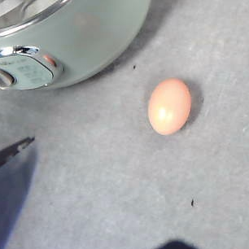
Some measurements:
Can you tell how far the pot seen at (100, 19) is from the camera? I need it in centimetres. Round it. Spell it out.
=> thirty-five centimetres
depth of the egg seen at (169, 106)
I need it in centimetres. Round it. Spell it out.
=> thirty-six centimetres
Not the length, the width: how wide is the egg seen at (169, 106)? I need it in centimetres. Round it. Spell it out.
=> four centimetres
